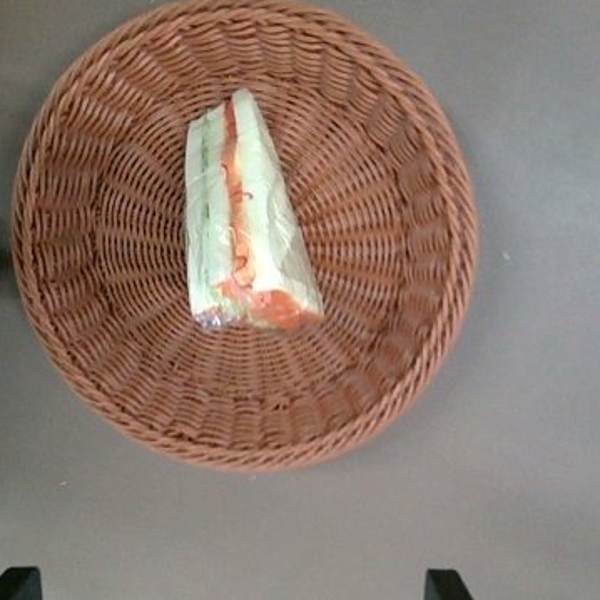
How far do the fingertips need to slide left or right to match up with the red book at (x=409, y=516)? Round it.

I can't spot any red book.

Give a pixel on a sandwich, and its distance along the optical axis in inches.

(x=243, y=219), 14 inches

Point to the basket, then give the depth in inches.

(x=416, y=229), 17 inches

